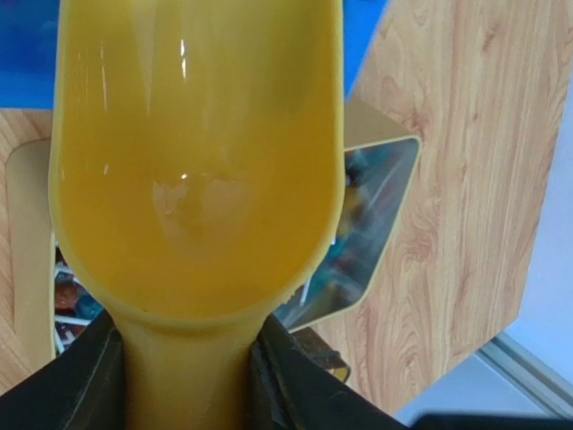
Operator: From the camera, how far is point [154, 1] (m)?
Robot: 0.127 m
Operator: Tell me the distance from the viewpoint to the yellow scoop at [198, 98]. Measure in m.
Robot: 0.128 m
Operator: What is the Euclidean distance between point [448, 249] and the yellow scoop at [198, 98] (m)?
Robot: 0.430 m
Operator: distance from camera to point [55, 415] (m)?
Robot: 0.076 m
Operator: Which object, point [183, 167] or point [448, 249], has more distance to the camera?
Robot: Point [448, 249]
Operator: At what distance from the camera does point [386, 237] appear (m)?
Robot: 0.377 m
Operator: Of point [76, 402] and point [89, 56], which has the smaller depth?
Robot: Point [76, 402]
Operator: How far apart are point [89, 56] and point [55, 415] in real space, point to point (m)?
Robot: 0.073 m
